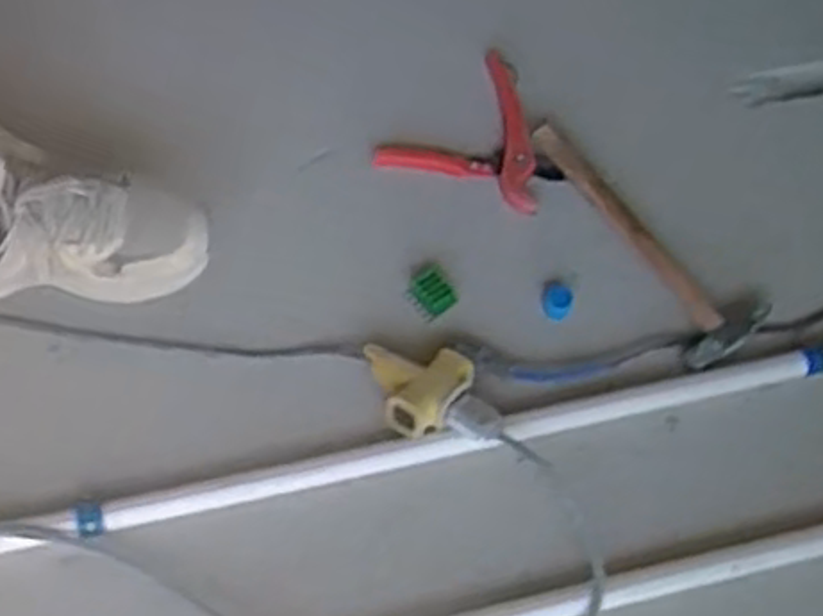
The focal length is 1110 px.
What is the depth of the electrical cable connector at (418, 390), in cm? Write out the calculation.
Edge pixels: (371, 372), (474, 372)
Real span parallel to the image plane ≈ 9.4 cm
Span in the image = 474 − 371 = 103 px
Depth = focal length × real span ÷ span in the image = 1110 × 9.4 ÷ 103 = 101.3 cm
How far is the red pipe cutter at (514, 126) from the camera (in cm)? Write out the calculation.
Edge pixels: (372, 164), (502, 54)
Real span parallel to the image plane ≈ 18.0 cm
Span in the image = √((502 − 372)² + (164 − 54)²) = 170 px
Depth = focal length × real span ÷ span in the image = 1110 × 18.0 ÷ 170 = 117.5 cm
